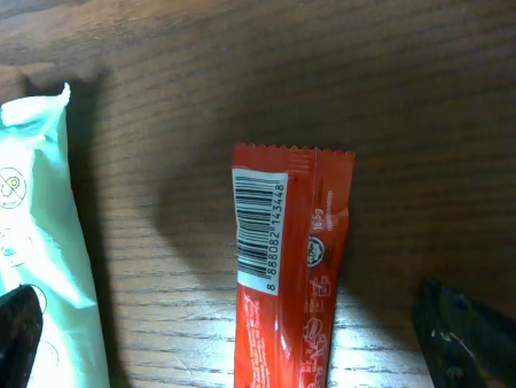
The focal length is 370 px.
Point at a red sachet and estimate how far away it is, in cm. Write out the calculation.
Position in the image: (290, 180)
Opposite edges: (239, 266), (338, 266)
Size in pixels = 338 - 239 = 99 px
Actual size ≈ 2.7 cm
Depth = focal length · actual size / size in pixels = 370 · 2.7 / 99 = 10.1 cm
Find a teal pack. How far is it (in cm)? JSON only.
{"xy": [2, 238], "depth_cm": 11.7}
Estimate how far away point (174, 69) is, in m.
0.12
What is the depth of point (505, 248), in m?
0.09
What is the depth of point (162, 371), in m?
0.13
